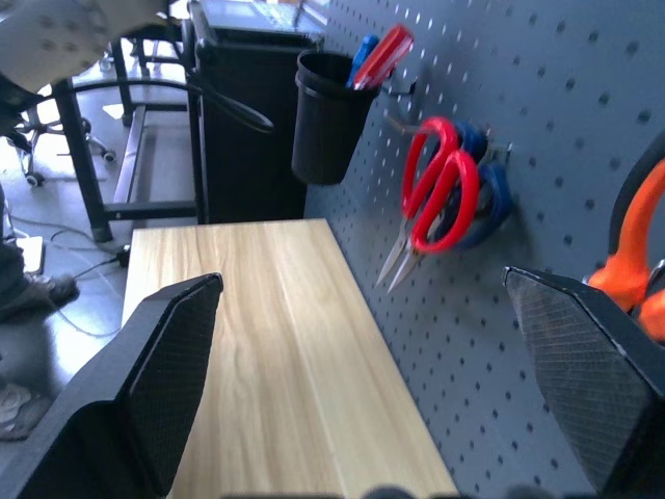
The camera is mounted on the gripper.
Tell me how far into the scene the spot at pixel (288, 21) sits, measured from the camera.
Options: 70.1 centimeters | 28.3 centimeters | 110.4 centimeters | 44.5 centimeters
70.1 centimeters
Report the depth value at the spot at pixel (203, 379).
Options: 1.0 centimeters | 2.0 centimeters | 4.3 centimeters | 9.0 centimeters
9.0 centimeters
Measure how far the spot at pixel (203, 379) and the spot at pixel (87, 259) are from each other.
Options: 742.2 centimeters | 346.4 centimeters | 161.7 centimeters | 1590.1 centimeters
161.7 centimeters
distance from camera to the spot at pixel (267, 322)?
Options: 47.7 centimeters | 69.2 centimeters | 32.8 centimeters
47.7 centimeters
how far between the spot at pixel (149, 336) and the spot at pixel (445, 359)
Options: 15.6 centimeters | 68.8 centimeters | 32.8 centimeters
32.8 centimeters
How far does the spot at pixel (87, 259) lie from the point of view of this shot?
Options: 146.9 centimeters | 212.3 centimeters
146.9 centimeters
Work out how far the spot at pixel (288, 21) is from the spot at pixel (388, 320).
Options: 233.1 centimeters | 481.6 centimeters | 54.6 centimeters | 112.9 centimeters
54.6 centimeters
hey which is further back, the spot at pixel (445, 359) or the spot at pixel (149, 336)
Options: the spot at pixel (445, 359) | the spot at pixel (149, 336)
the spot at pixel (445, 359)
